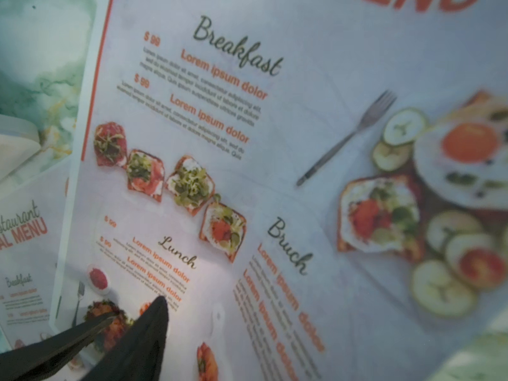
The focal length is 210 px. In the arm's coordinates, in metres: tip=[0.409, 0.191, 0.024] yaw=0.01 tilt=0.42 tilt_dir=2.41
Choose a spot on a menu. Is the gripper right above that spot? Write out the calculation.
Menu: pixel (343, 277)
Where the gripper would land: (243, 288)
Gap right in the image ≈ 0.044 m
Gap up in the image ≈ 0.016 m
Image right, in the arm's axes = (cos(yaw), sin(yaw)) = (cos(0.01), sin(0.01)) = (1.000, 0.010)
Image up, in the arm's axes = (-sin(yaw), cos(yaw)) = (-0.010, 1.000)
Move = gap right × image right + gap up × image up = 0.044 × (1.000, 0.010) + 0.016 × (-0.010, 1.000) = (0.044, 0.016) m
Target = tip + move = (0.409, 0.191) + (0.044, 0.016) = (0.453, 0.207) m
Length of the move = √(0.044² + 0.016²) = 0.047 m
Lined up (within 0.02 m)? 0.047 ≥ 0.02, so no
